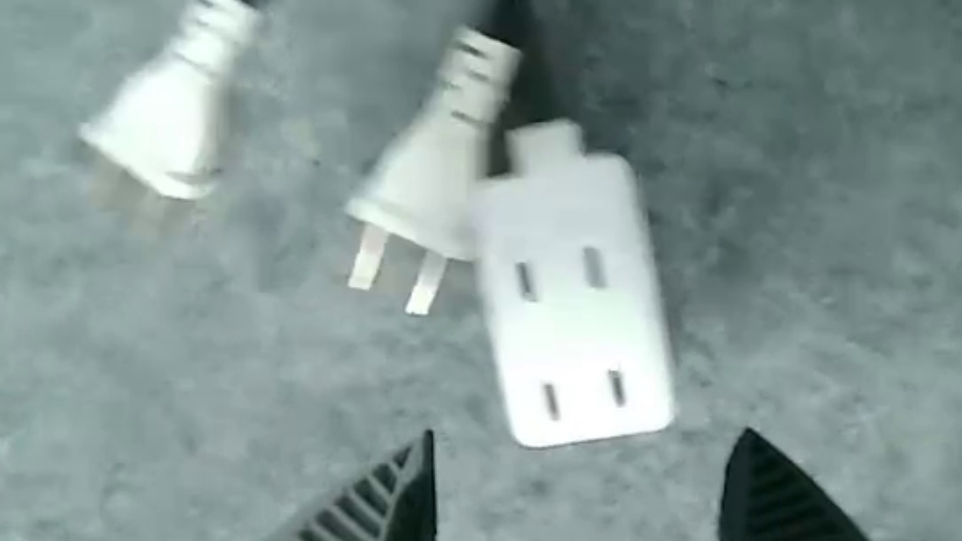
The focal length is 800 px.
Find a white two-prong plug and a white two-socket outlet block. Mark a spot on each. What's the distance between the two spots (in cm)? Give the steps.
White two-prong plug: at (160, 130), depth ≈ 16.9 cm
White two-socket outlet block: at (567, 266), depth ≈ 14.9 cm
Difference across the image ≈ 8.9 cm
Depth difference = 16.9 - 14.9 = 2.0 cm
Straight-line distance = √(difference across the image² + depth difference²) = √(8.9² + 2.0²) = 9.1 cm
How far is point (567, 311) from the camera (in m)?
0.151
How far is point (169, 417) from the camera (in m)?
0.193
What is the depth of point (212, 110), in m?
0.166
